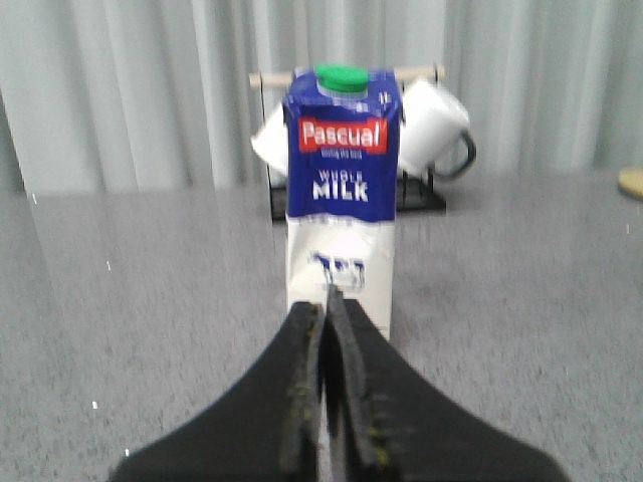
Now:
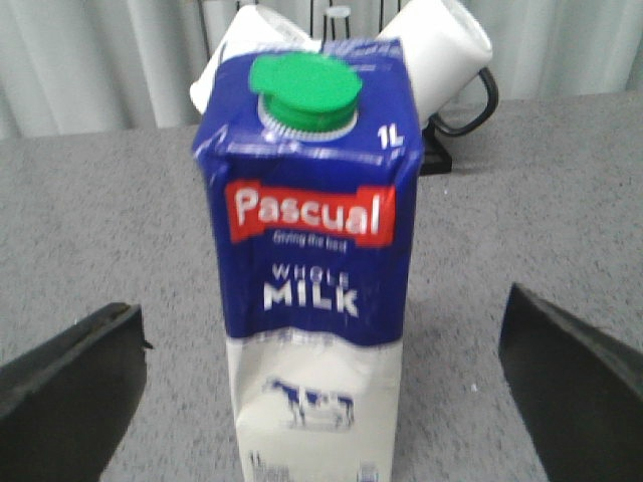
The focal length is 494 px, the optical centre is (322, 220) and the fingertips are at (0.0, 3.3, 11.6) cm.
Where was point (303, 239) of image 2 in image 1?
[337, 152]
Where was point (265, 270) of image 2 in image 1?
[315, 175]
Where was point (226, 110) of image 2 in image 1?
[300, 87]
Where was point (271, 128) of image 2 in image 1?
[323, 93]
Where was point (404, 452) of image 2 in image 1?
[400, 341]
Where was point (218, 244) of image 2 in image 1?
[291, 155]
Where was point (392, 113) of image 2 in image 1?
[385, 88]
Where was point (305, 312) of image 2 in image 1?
[337, 202]
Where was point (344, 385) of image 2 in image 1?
[358, 253]
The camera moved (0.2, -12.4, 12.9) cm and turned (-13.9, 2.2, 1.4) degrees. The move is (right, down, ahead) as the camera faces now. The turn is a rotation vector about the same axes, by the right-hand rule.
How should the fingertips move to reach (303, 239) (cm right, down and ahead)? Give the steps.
In image 1: (337, 152)
Lens distortion: small
Without the rotation = (337, 152) rotated by (13.9, -2.2, -1.4) degrees = (315, 23)
Parallax in y = 23 - 239 = -216 px
Pixels from centre = 23 - 220 = -197 px
Depth = (focal length * move down - pixels from centre * move ahead) / parallax = (494 * (-12.4) - (-197) * 12.9) / (-216) = (-6125.6 - (-2541.3)) / (-216) = -3584.3 / (-216) = 16.6 cm
Right of the camera = (x - centre x) * depth / focal length = (303 - 322) * 16.6 / 494 = -0.6 cm
Down from the camera = (y - centre y) * depth / focal length = (239 - 220) * 16.6 / 494 = 0.6 cm
From the fingertips = (right, down, depth) - fingertips = (-0.6, 0.6, 16.6) - (0.0, 3.3, 11.6) = (-0.6, -2.7, 5.0) cm
Would closing now pinch that exact spot? no
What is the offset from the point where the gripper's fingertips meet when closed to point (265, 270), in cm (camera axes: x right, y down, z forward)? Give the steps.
In image 1: (315, 175)
Lens distortion: small
Without the rotation = (315, 175) rotated by (13.9, -2.2, -1.4) degrees = (292, 49)
Parallax in y = 49 - 270 = -221 px
Pixels from centre = 49 - 220 = -171 px
Depth = (focal length * move down - pixels from centre * move ahead) / parallax = (494 * (-12.4) - (-171) * 12.9) / (-221) = (-6125.6 - (-2205.9)) / (-221) = -3919.7 / (-221) = 17.7 cm
Right of the camera = (x - centre x) * depth / focal length = (265 - 322) * 17.7 / 494 = -2.0 cm
Down from the camera = (y - centre y) * depth / focal length = (270 - 220) * 17.7 / 494 = 1.8 cm
From the fingertips = (right, down, depth) - fingertips = (-2.0, 1.8, 17.7) - (0.0, 3.3, 11.6) = (-2.0, -1.5, 6.1) cm
Would closing now pinch that exact spot? no
